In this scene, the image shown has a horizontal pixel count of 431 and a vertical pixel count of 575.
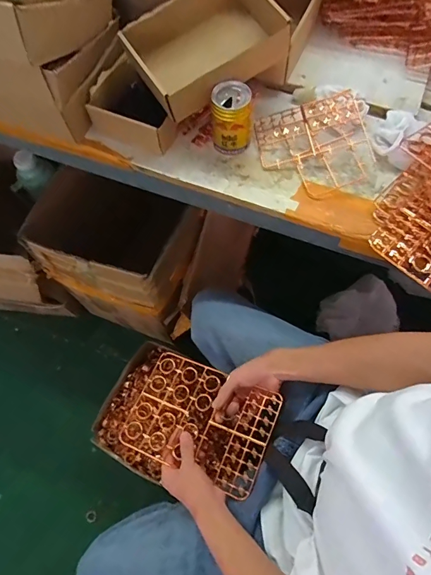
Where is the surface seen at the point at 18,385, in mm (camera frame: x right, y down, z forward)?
(-581, 291, 1096)

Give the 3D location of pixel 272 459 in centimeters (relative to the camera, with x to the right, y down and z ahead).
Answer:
(7.7, 23.4, 48.9)

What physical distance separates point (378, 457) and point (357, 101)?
1.780ft

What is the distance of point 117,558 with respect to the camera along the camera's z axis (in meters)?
0.555

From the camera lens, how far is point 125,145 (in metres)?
0.645

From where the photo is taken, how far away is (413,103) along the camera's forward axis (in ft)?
2.100

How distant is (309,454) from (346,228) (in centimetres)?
32.9

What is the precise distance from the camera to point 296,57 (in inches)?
26.63

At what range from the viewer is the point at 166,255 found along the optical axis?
81.1cm

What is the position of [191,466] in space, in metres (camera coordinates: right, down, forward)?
(-0.036, 0.266, 0.537)

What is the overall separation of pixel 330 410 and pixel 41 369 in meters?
0.932

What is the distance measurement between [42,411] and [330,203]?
3.184 feet

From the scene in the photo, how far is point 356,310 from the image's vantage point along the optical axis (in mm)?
1097

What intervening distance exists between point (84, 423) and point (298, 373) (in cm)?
78.4

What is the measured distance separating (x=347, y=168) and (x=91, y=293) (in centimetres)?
65.5

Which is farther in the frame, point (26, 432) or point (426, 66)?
point (26, 432)

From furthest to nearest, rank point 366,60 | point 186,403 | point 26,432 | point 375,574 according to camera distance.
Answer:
point 26,432
point 366,60
point 186,403
point 375,574

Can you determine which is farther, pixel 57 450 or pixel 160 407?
pixel 57 450

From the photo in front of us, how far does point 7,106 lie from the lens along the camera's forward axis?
2.027 feet

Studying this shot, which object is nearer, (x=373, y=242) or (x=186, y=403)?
(x=373, y=242)

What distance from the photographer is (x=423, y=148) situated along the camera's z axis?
556mm

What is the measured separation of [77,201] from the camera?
75.5 cm

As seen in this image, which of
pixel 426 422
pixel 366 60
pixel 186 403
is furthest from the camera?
pixel 366 60
